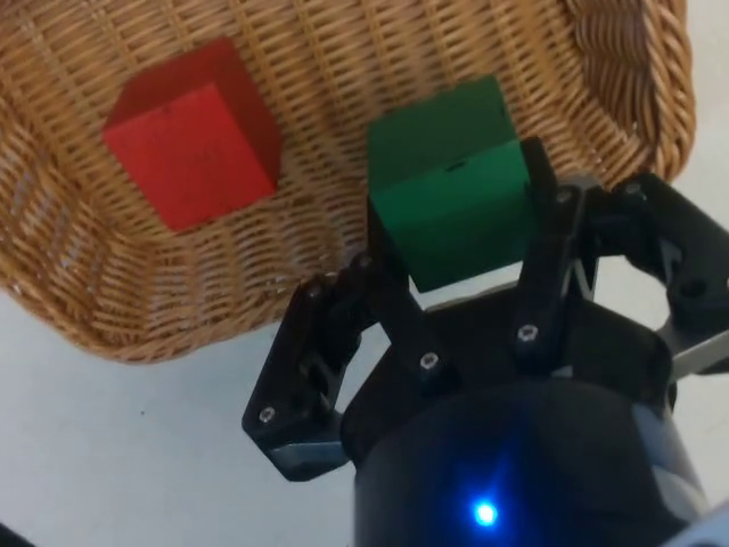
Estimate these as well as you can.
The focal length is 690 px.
From this vantage point, how far off is the spot at pixel (x=335, y=202)? (Unit: cm) Answer: The depth at the spot at pixel (x=335, y=202) is 33.7 centimeters.
Camera-to-spot at pixel (x=478, y=74) range? (Unit: cm) Answer: In camera coordinates, the spot at pixel (x=478, y=74) has a depth of 30.4 centimeters.
How far away does the spot at pixel (x=699, y=162) sit from the point where this was shot? (Unit: cm) Answer: The distance from the camera to the spot at pixel (x=699, y=162) is 35.5 centimeters.
Camera-to-spot at pixel (x=114, y=520) range? (Unit: cm) Answer: The spot at pixel (x=114, y=520) lies at roughly 54.5 centimeters from the camera.
In this picture, how far from the camera is the spot at pixel (x=319, y=132)? (Unit: cm) Answer: Measured from the camera, the spot at pixel (x=319, y=132) is 32.0 centimeters away.
What is the depth value of the spot at pixel (x=711, y=451)? (Unit: cm) Answer: Seen from the camera, the spot at pixel (x=711, y=451) lies at a depth of 51.5 centimeters.
Looking at this photo, what's the depth of the spot at pixel (x=189, y=19)? (Unit: cm) Answer: The range from the camera to the spot at pixel (x=189, y=19) is 28.6 centimeters.
